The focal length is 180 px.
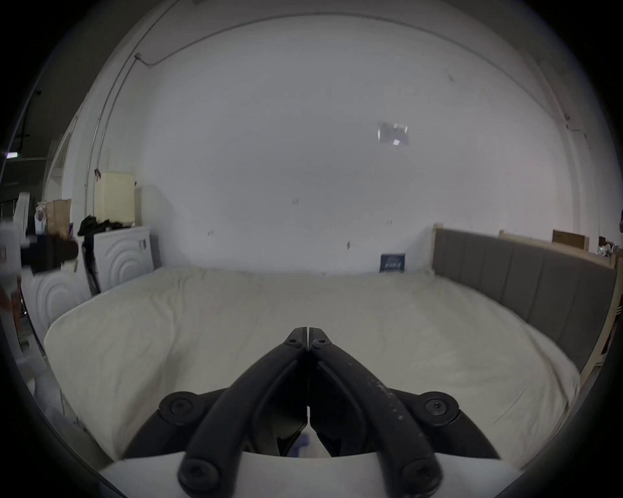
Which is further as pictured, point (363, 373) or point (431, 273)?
point (431, 273)

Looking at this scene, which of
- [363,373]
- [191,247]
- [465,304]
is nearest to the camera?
[363,373]

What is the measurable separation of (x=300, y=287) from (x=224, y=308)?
38.7cm

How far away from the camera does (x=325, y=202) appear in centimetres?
112.3

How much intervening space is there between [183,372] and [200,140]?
1.496m

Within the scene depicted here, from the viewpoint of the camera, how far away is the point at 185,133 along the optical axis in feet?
3.569

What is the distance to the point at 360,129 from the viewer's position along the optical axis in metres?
1.027

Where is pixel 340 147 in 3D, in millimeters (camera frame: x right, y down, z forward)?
(182, -654, 1059)

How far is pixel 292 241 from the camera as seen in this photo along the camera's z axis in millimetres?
1174

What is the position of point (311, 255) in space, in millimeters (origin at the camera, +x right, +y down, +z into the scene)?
(-3, 41, 1181)

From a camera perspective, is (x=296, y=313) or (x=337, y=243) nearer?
(x=296, y=313)

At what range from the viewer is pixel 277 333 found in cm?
51.0

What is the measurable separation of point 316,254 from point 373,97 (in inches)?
47.60

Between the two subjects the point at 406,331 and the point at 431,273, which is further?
the point at 431,273

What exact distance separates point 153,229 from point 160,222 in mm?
125

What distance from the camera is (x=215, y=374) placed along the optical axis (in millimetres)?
325

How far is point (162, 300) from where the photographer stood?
2.045ft

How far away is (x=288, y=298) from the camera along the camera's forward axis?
0.760m

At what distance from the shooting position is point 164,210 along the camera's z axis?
1209 mm

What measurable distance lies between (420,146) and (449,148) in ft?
0.908

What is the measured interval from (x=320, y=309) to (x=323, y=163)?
875mm

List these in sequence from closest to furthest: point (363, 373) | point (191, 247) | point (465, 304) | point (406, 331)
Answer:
point (363, 373)
point (406, 331)
point (465, 304)
point (191, 247)

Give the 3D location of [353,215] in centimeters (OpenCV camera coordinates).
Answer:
(26.4, -21.2, 112.6)
